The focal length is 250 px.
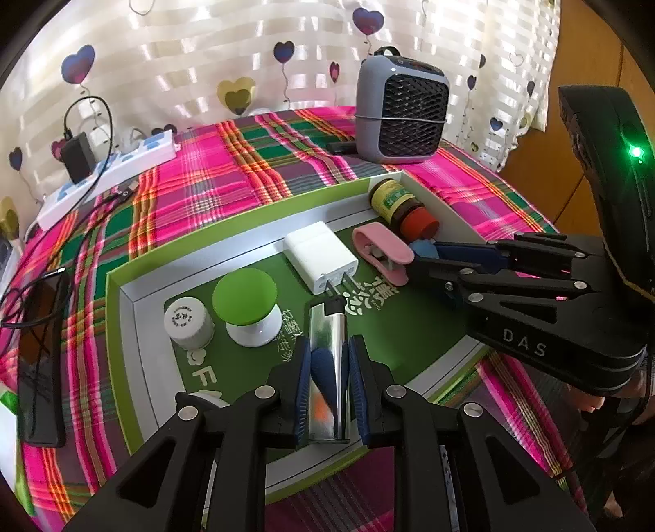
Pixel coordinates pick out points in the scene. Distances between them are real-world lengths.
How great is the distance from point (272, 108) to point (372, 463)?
0.508 m

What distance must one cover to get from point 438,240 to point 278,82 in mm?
390

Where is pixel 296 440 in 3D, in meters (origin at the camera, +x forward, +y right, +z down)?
(0.063, -0.009, 0.048)

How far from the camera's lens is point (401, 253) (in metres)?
0.151

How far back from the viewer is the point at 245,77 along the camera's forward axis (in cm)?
30.7

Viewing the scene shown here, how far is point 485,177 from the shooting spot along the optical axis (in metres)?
0.298

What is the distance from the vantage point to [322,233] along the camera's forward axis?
0.161 metres

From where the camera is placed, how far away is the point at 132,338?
120 mm

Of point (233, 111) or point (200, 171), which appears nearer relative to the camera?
point (200, 171)

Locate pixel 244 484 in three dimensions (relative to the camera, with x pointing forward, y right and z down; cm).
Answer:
(4.0, -1.8, 4.7)

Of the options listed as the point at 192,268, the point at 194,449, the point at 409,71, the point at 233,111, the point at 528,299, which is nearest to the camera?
the point at 194,449

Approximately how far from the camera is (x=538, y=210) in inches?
10.56

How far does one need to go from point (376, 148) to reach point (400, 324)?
19.1 cm

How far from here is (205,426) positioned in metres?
0.062

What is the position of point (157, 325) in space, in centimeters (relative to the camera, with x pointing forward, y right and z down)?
(13.3, -10.8, 3.0)

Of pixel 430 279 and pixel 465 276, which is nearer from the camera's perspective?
pixel 465 276

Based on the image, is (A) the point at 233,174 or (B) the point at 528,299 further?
(A) the point at 233,174

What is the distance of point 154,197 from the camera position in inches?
8.38

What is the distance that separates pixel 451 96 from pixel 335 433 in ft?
2.426

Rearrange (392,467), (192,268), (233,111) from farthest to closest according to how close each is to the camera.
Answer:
(233,111)
(192,268)
(392,467)

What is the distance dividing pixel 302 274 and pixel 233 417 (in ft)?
0.331

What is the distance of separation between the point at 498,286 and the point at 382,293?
7.8 centimetres

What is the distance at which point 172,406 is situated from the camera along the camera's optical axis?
105 millimetres
